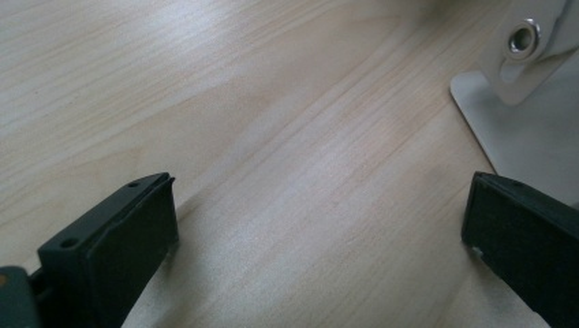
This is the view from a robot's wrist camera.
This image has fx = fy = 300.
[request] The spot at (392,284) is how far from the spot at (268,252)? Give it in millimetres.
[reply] 41 millimetres
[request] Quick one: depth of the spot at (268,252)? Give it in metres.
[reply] 0.098 metres
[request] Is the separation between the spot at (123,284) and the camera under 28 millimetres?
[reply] no
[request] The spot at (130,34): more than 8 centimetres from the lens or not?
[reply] yes
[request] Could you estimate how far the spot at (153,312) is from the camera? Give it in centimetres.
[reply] 8.9 centimetres
